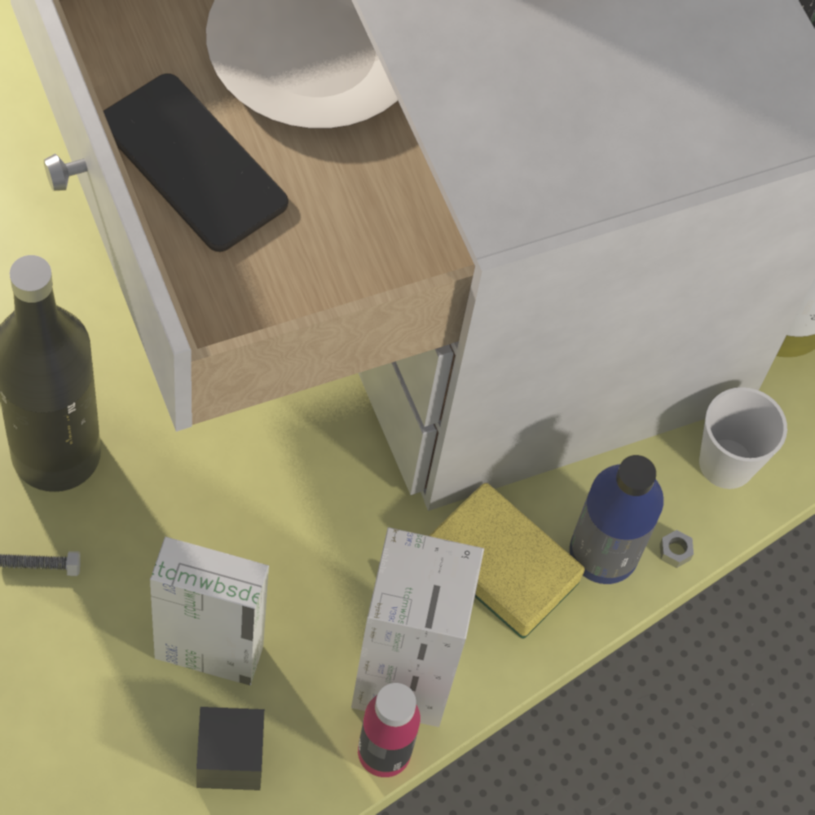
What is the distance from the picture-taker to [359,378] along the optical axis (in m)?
1.904

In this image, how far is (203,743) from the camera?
1.694 m

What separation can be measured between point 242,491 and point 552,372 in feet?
1.019

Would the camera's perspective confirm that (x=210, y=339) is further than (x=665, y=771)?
No

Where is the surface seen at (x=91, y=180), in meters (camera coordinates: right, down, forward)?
(-0.229, -0.164, 1.582)

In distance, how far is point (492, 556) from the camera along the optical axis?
1805 millimetres

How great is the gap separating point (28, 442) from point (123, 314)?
0.662ft

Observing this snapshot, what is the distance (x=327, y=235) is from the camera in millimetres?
1645

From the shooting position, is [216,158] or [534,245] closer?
[534,245]

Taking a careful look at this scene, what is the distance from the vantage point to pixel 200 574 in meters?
1.625

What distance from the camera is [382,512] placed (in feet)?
6.067

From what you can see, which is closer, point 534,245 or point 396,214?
point 534,245

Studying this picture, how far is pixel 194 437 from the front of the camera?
1.866 metres

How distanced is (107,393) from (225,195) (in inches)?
11.88

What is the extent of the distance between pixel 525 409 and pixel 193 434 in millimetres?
306

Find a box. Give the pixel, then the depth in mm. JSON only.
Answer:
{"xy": [209, 610], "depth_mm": 1646}

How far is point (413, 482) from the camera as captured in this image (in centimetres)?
182.2

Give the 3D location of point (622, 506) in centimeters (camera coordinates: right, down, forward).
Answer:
(16.9, 7.8, 172.4)

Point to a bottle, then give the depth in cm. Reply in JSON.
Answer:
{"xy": [617, 520], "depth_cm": 173.2}
